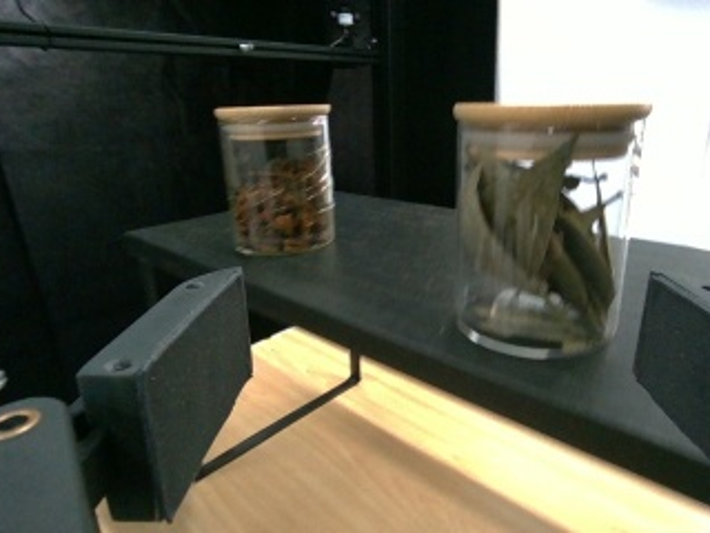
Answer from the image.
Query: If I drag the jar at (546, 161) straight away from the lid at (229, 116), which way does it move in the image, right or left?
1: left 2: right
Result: 2
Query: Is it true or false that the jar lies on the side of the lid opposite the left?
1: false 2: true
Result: 2
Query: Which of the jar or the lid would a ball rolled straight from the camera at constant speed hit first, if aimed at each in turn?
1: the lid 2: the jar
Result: 2
